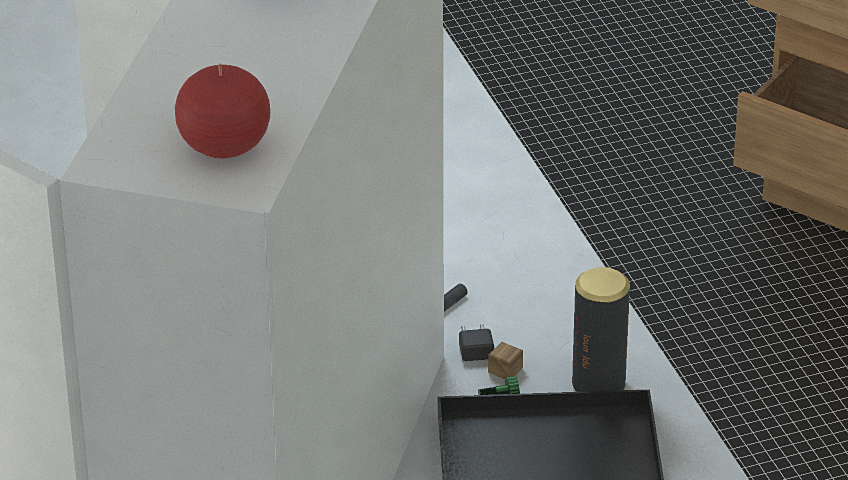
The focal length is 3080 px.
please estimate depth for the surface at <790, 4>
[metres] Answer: 4.43 meters
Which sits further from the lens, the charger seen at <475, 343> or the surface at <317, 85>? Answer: the charger seen at <475, 343>
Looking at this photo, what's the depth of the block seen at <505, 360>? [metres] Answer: 3.06 meters
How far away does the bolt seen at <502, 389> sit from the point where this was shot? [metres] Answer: 3.04 meters
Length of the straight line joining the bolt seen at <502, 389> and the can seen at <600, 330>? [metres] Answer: 0.12 meters
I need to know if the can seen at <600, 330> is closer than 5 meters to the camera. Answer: yes
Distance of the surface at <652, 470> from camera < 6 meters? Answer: yes
